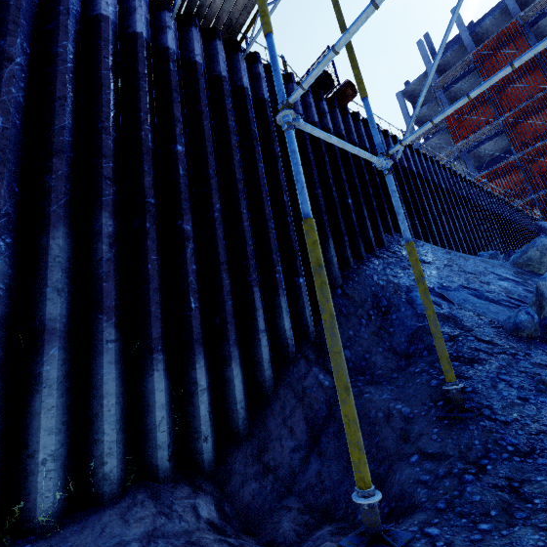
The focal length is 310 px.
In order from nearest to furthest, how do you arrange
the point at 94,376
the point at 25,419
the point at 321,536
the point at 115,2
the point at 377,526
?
the point at 377,526
the point at 321,536
the point at 25,419
the point at 94,376
the point at 115,2

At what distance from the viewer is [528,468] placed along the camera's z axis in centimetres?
210

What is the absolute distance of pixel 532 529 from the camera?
1591 millimetres

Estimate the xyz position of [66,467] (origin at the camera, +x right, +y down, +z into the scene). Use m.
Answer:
(-1.89, 1.78, 2.82)

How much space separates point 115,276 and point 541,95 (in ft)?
120

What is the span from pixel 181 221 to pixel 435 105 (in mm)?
42446

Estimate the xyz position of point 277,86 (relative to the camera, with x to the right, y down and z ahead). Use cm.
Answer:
(4, -165, 280)

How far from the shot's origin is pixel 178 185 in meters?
4.49

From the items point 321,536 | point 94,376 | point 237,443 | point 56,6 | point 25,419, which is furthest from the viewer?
point 56,6

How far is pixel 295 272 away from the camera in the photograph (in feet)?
17.6

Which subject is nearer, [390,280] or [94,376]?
[94,376]

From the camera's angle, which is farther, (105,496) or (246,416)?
(246,416)

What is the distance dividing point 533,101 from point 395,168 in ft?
93.5

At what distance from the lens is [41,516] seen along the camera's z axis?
2433 mm

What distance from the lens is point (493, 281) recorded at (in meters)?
6.08

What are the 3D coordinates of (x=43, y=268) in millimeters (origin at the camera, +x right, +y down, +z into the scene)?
(-2348, -50, 3171)

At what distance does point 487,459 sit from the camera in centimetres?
229

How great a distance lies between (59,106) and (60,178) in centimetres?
100

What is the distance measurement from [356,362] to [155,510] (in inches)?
118

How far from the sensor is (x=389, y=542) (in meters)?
1.75

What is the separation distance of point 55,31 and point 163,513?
19.0ft

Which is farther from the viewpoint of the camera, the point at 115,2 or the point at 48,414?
the point at 115,2

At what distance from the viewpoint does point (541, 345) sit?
12.4 ft
